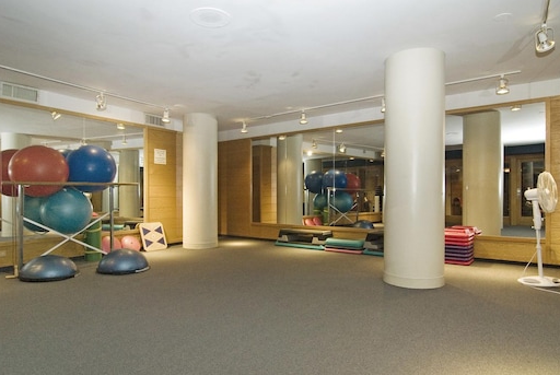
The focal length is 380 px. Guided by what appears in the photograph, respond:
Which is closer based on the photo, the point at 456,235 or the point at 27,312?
the point at 27,312

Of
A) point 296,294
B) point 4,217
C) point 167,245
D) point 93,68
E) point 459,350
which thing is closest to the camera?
point 459,350

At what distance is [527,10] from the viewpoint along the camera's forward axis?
3571mm

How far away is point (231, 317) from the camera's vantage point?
3.33 meters

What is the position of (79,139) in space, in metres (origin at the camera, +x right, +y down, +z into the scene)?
(-4.03, -0.96, 7.67)

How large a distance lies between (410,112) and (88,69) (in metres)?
4.22

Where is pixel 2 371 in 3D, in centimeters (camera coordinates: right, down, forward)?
(-172, 114, 233)

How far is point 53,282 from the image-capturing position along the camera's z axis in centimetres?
475

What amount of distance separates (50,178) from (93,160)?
624 mm

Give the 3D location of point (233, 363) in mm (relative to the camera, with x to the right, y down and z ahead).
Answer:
(-299, 1136, 2402)

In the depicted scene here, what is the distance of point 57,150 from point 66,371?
13.6ft

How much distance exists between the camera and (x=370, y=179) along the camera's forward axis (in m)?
8.17

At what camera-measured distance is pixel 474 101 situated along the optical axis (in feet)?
20.3

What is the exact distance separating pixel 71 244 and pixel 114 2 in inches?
178

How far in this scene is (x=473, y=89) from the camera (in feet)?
19.8

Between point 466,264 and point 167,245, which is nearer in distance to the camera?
point 466,264

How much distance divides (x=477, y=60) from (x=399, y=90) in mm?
1290

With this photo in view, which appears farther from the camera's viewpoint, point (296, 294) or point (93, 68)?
point (93, 68)

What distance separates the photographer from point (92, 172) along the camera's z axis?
5.50 m

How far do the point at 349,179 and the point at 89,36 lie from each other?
5781 millimetres

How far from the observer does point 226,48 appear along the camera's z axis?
14.7ft

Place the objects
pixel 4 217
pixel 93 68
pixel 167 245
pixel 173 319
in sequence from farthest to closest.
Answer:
pixel 167 245
pixel 4 217
pixel 93 68
pixel 173 319

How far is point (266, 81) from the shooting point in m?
5.74
